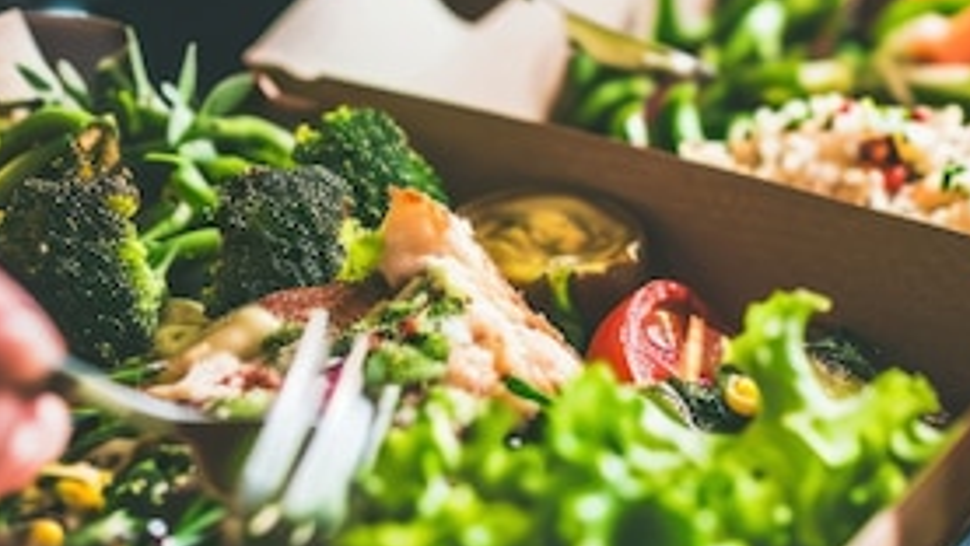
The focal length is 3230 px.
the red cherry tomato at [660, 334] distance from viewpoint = 56.6 cm
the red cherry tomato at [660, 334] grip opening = 2.3 cm
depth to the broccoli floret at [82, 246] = 55.1 cm
